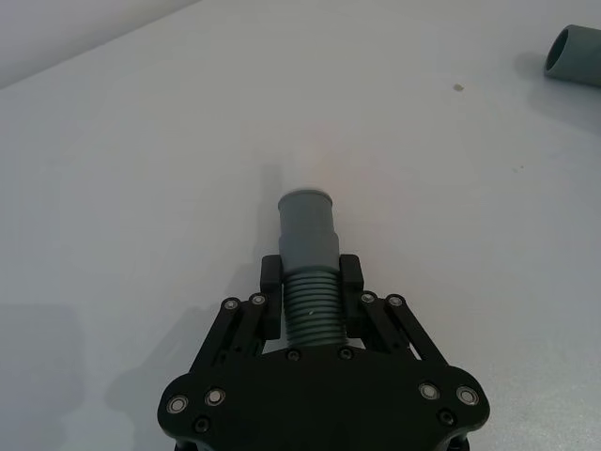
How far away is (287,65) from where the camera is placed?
248 millimetres

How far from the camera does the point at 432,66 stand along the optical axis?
0.809 feet

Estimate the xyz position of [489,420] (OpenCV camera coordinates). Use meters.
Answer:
(0.076, 0.078, 0.147)

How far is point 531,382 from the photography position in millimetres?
154

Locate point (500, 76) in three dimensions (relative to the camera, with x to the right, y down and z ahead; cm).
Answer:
(13.3, -9.9, 24.1)

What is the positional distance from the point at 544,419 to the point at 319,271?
0.11 m

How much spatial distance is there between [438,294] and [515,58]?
7.26 inches

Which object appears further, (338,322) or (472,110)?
(472,110)

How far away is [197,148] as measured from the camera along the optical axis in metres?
0.21

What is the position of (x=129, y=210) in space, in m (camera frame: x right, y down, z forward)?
(-0.089, -0.008, 0.193)

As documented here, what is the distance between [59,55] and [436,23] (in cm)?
27.7

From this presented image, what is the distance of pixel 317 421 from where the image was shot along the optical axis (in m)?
0.09

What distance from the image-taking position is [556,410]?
0.15 m

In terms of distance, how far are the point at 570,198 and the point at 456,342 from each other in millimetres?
106

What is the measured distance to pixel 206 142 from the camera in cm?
21.6

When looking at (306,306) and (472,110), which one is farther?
(472,110)

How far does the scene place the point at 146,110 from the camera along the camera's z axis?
0.752 feet

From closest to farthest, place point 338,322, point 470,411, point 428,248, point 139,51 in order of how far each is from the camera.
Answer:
1. point 470,411
2. point 338,322
3. point 428,248
4. point 139,51

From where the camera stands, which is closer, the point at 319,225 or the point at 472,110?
the point at 319,225

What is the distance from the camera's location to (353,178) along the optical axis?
20.4cm

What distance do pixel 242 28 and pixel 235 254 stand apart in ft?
0.58

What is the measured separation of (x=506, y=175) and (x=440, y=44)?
0.11 meters

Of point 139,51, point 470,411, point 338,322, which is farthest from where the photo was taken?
point 139,51
